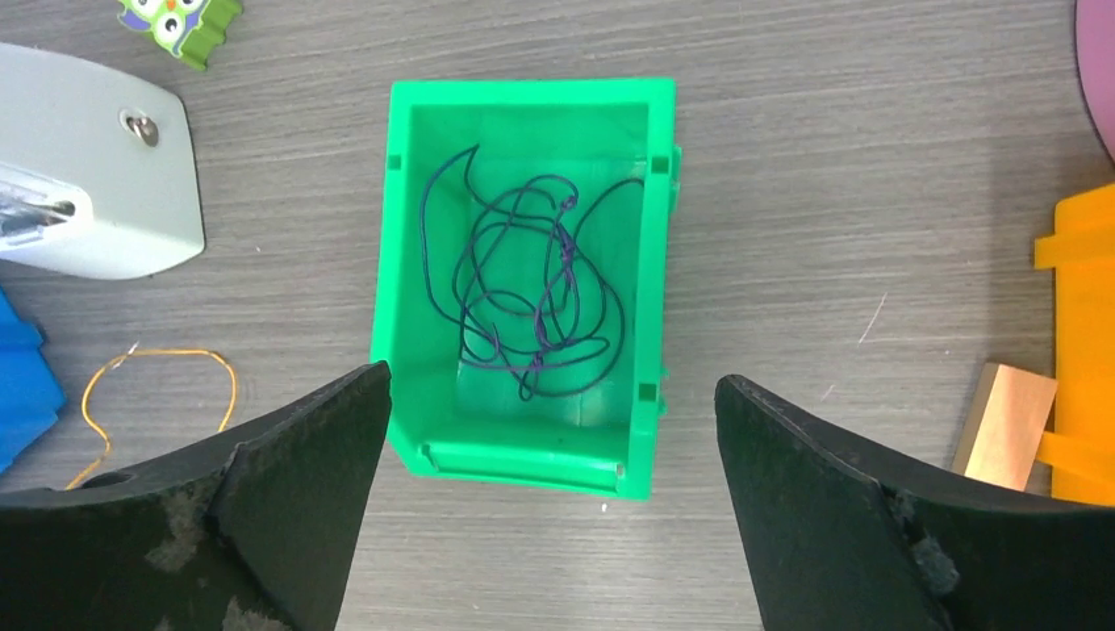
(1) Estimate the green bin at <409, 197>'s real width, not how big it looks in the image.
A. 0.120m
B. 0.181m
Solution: A
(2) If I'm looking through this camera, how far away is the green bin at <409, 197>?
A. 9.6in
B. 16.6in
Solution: A
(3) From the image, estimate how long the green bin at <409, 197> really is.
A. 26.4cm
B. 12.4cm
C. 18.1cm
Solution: C
